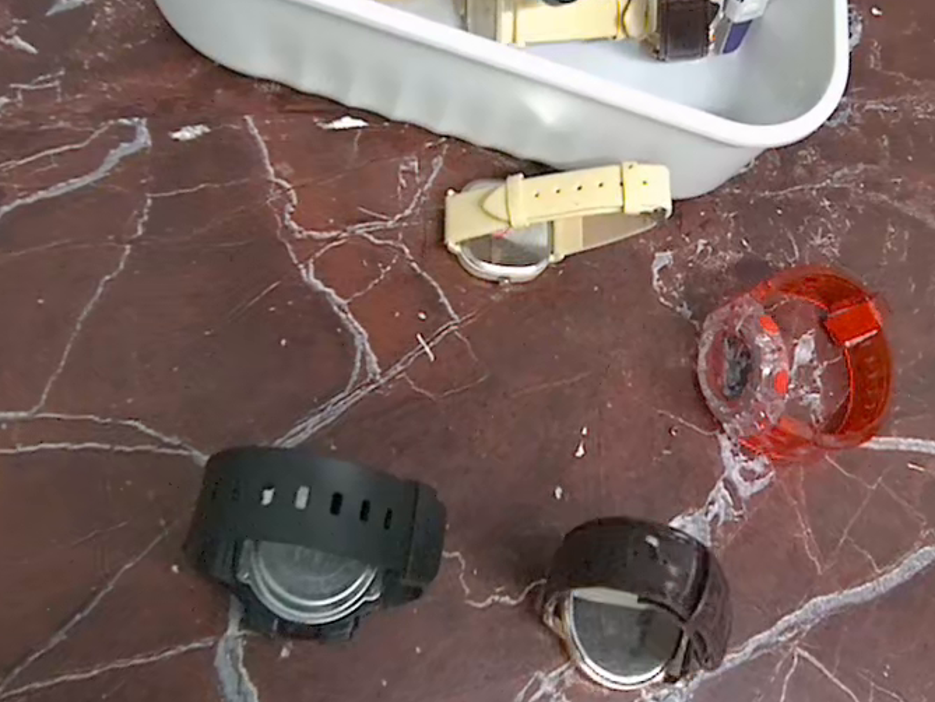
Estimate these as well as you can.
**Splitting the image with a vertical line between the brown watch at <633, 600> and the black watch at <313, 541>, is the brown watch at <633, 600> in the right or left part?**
right

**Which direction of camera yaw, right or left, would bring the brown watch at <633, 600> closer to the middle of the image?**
right

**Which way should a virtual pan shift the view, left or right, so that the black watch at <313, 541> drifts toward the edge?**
right

